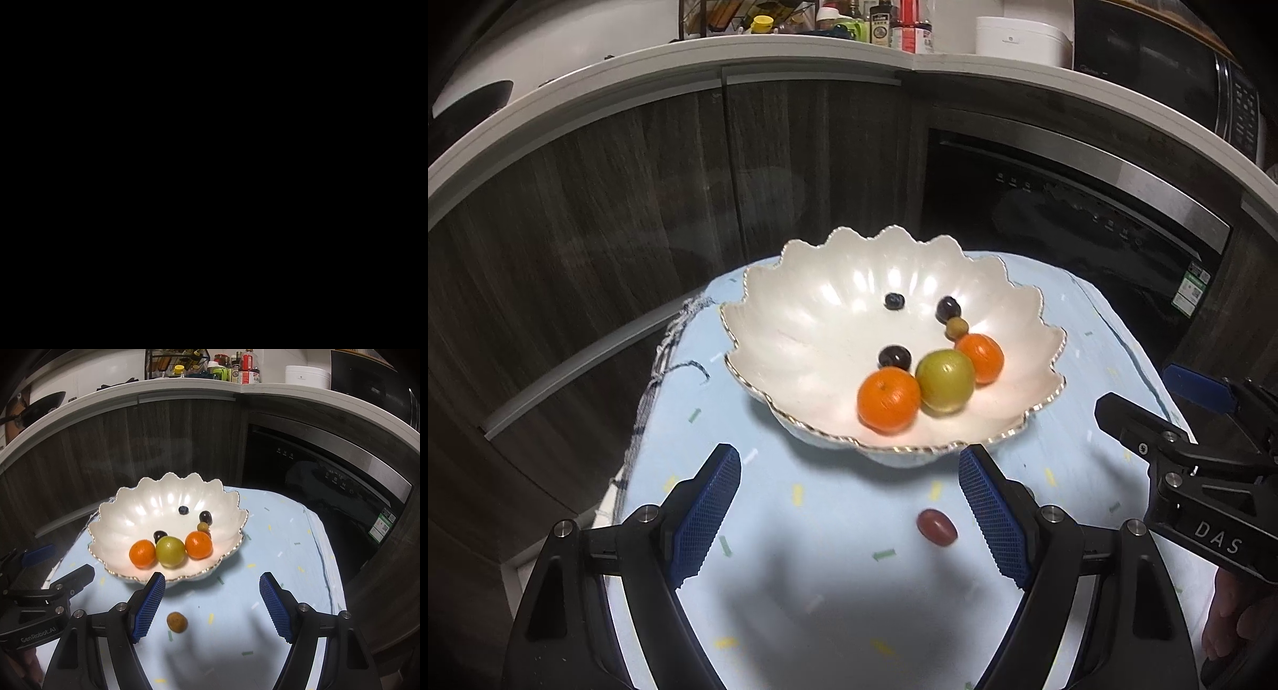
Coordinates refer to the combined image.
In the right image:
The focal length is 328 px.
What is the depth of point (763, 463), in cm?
22.5
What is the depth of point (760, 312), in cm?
28.4
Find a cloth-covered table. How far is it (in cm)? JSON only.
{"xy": [799, 584], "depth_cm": 16.5}
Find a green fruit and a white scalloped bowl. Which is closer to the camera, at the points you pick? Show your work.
Green fruit: at (944, 381), depth ≈ 22.7 cm
White scalloped bowl: at (810, 330), depth ≈ 31.7 cm
Depths: 22.7 < 31.7
Closer to the camera: green fruit
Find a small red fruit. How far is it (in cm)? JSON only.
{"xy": [937, 527], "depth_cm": 18.0}
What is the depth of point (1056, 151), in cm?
36.3
